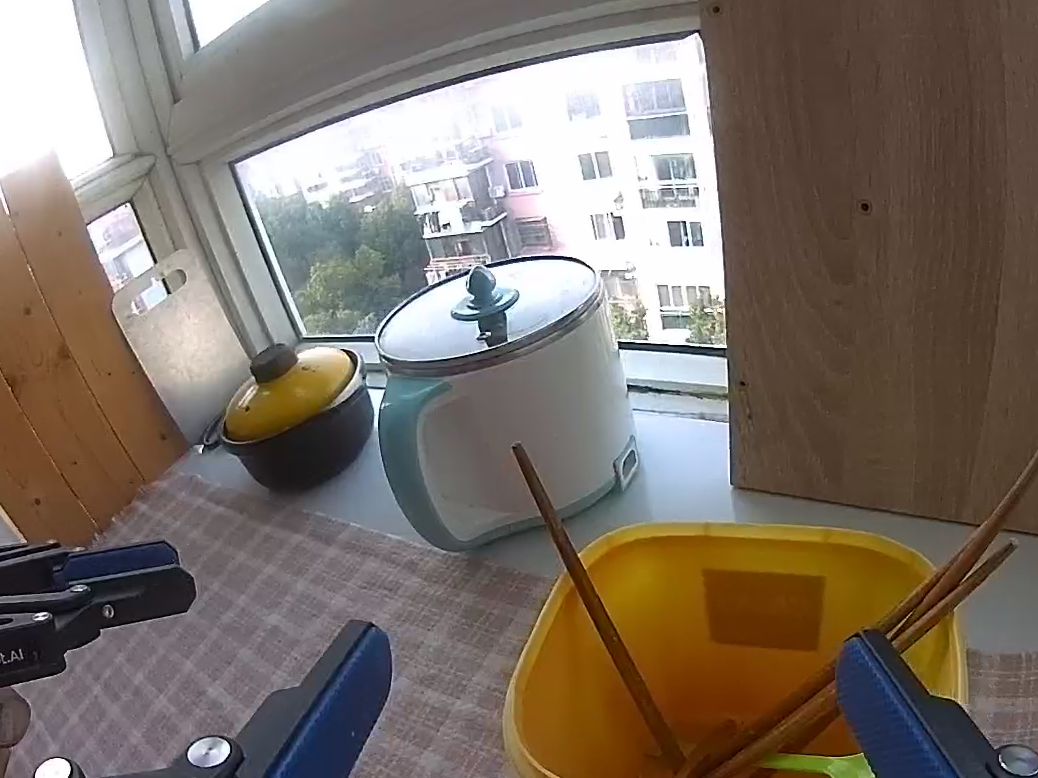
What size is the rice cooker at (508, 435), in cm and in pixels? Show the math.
Real size: about 18.6 cm
Endpoints: (464, 274), (533, 525)
Apparent size = sqrt((533 - 464)^2 + (525 - 274)^2) = 260 px
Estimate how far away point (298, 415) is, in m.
0.511
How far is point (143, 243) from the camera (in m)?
0.628
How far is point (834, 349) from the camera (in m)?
0.364
